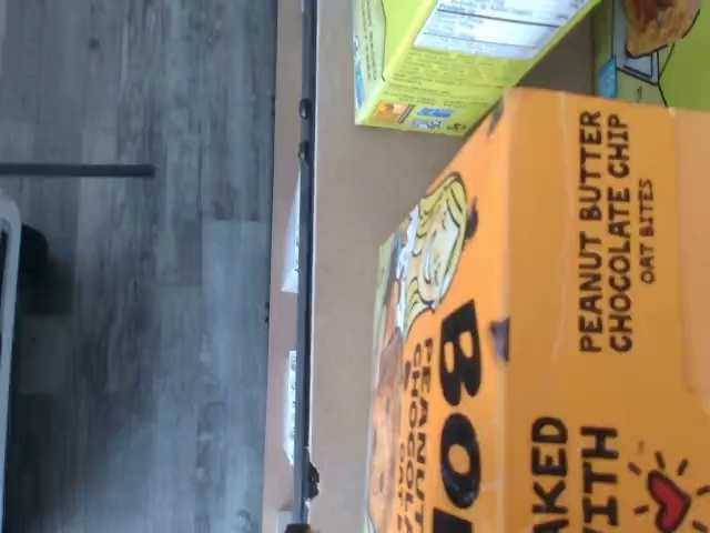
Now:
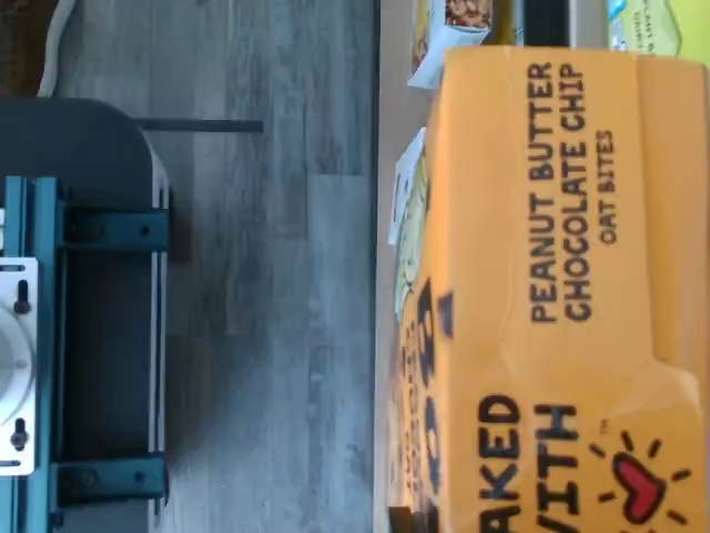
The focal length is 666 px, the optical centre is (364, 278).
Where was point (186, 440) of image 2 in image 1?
[58, 509]
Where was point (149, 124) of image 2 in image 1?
[32, 170]
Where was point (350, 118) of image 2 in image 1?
[248, 163]
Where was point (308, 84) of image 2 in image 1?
[205, 129]
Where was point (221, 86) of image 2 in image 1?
[111, 129]
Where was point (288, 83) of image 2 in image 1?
[184, 128]
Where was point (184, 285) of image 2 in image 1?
[62, 338]
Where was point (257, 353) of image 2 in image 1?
[141, 412]
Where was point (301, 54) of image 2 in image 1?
[197, 99]
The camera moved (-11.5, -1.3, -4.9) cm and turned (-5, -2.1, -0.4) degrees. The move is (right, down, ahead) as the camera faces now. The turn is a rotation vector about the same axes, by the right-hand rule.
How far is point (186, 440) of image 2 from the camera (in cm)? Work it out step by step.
Same point in image 1: (58, 509)
Lens distortion: small
With the camera's turn undone = (58, 509) rotated by (5, 2.1, 0.4) degrees = (93, 441)
Parallax in x = 93 − 186 = -93 px
Pixels from centre = 93 − 364 = -271 px
Depth = (focal length × move right − pixels from centre × move ahead) / parallax = (666 × (-11.5) − (-271) × (-4.9)) / (-93) = (-7659 − 1327.9) / (-93) = -8986.9 / (-93) = 96.6 cm
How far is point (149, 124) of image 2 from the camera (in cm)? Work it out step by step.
Same point in image 1: (32, 170)
Lens distortion: small
With the camera's turn undone = (32, 170) rotated by (5, 2.1, 0.4) degrees = (57, 110)
Parallax in x = 57 − 149 = -92 px
Pixels from centre = 57 − 364 = -307 px
Depth = (focal length × move right − pixels from centre × move ahead) / parallax = (666 × (-11.5) − (-307) × (-4.9)) / (-92) = (-7659 − 1504.3) / (-92) = -9163.3 / (-92) = 99.6 cm
